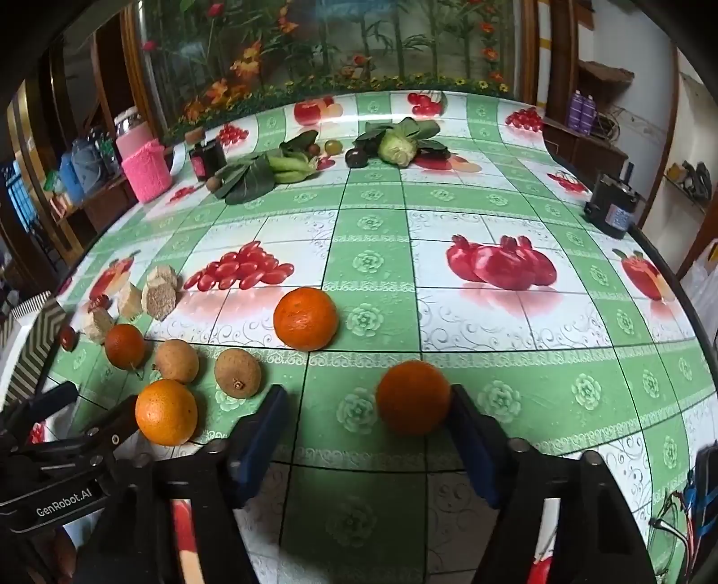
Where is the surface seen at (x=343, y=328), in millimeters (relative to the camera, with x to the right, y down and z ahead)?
(-10, 5, 153)

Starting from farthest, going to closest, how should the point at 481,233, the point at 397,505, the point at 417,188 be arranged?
the point at 417,188
the point at 481,233
the point at 397,505

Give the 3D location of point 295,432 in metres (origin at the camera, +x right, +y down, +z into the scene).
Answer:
(-0.030, 0.052, 0.118)

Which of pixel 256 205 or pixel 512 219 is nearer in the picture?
pixel 512 219

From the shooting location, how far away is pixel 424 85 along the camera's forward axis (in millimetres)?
851

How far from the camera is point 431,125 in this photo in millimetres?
300

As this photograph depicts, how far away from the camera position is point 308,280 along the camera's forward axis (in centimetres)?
17.9

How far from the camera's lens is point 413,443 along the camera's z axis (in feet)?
0.364

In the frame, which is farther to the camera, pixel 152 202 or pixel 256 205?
pixel 152 202

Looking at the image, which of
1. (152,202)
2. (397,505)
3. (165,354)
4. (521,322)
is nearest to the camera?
(397,505)

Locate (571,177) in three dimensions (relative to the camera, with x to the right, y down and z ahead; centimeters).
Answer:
(33.2, -22.5, 30.0)

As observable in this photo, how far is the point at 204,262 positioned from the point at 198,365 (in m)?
0.113

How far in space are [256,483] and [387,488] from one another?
0.177 ft

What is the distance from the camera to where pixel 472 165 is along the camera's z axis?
302mm

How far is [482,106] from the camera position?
1.148 feet

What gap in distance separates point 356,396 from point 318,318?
4.1 centimetres

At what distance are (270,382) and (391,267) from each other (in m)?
0.106

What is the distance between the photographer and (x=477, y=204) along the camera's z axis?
9.15 inches

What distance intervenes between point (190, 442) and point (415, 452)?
0.369 ft

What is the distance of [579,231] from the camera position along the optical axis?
0.677ft

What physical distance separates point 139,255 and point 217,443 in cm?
28.7

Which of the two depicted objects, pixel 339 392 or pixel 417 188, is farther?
pixel 417 188

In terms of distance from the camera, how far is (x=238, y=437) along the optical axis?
80 millimetres
